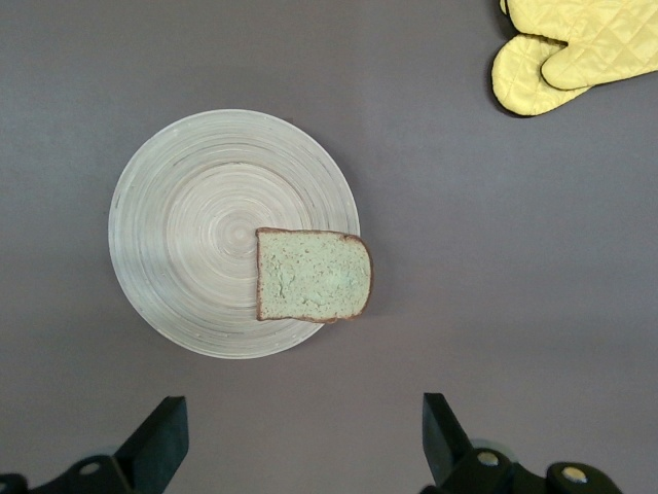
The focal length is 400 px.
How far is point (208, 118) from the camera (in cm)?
45.8
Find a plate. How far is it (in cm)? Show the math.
Pixel: (222, 174)
Opposite edges: (182, 346), (275, 117)
Apparent size = sqrt((275 - 182)^2 + (346 - 117)^2) = 247 px
Physical size: about 30.0 cm
Depth = focal length * physical size / apparent size = 400 * 30.0 / 247 = 48.6 cm
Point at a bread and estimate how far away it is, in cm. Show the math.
Pixel: (314, 272)
Opposite edges: (258, 274), (371, 277)
Apparent size = sqrt((371 - 258)^2 + (277 - 274)^2) = 113 px
Physical size: about 13.9 cm
Depth = focal length * physical size / apparent size = 400 * 13.9 / 113 = 49.2 cm
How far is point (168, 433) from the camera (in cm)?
13.3
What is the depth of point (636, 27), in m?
0.477
